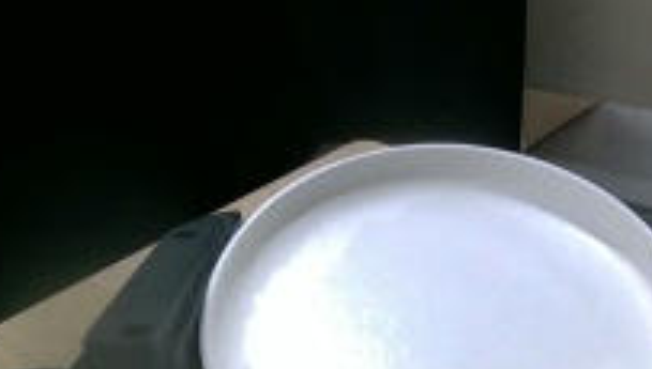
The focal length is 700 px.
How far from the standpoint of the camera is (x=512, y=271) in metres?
0.085

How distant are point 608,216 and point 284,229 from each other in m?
0.042

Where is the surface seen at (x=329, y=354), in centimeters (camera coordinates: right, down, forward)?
(0.0, 1.9, 7.9)

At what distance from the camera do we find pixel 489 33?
1.366 meters

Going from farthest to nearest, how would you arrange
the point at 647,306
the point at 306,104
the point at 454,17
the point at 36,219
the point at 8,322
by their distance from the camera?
the point at 454,17
the point at 306,104
the point at 36,219
the point at 8,322
the point at 647,306

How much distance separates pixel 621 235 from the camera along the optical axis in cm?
8.5

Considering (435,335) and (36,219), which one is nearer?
(435,335)

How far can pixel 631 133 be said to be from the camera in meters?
2.030

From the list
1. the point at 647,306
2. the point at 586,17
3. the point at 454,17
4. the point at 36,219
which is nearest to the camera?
the point at 647,306

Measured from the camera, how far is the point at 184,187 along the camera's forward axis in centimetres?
103.5

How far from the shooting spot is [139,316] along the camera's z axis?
7.5cm

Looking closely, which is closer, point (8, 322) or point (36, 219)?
point (8, 322)

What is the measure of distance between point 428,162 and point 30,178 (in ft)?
2.920

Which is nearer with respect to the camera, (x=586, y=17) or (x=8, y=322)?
(x=8, y=322)

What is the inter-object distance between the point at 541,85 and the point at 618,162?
308 millimetres

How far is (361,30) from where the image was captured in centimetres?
116.2

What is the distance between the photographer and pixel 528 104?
81.49 inches

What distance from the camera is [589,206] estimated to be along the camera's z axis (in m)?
0.088

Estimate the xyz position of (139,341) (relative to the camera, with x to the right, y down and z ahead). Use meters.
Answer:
(-0.018, 0.016, 0.070)

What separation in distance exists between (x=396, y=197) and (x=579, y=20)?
177.5 centimetres

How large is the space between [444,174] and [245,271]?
0.031 m

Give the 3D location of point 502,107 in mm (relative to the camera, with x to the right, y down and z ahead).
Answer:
(370, -160, 1446)

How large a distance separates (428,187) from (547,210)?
0.65 inches
